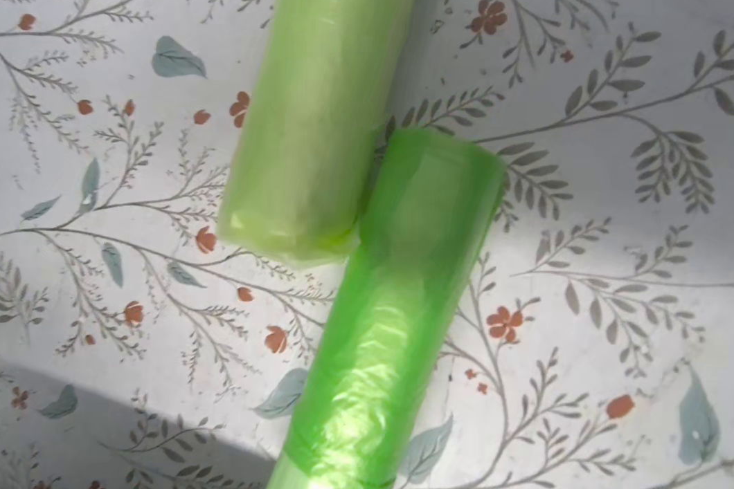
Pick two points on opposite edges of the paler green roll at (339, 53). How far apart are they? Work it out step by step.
Actual span ≈ 4.5 cm
Opposite edges: (270, 36), (395, 68)
Span in pixels = sqrt((395 - 270)^2 + (68 - 36)^2) = 129 px
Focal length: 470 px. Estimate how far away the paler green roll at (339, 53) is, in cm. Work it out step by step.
Depth = focal length * actual span / span in pixels = 470 * 4.5 / 129 = 16.4 cm
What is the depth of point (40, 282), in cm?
25.0
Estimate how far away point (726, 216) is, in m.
0.160
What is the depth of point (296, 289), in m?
0.207
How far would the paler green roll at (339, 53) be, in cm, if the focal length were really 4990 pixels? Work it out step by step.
Depth = focal length * actual span / span in pixels = 4990 * 4.5 / 129 = 174.1 cm
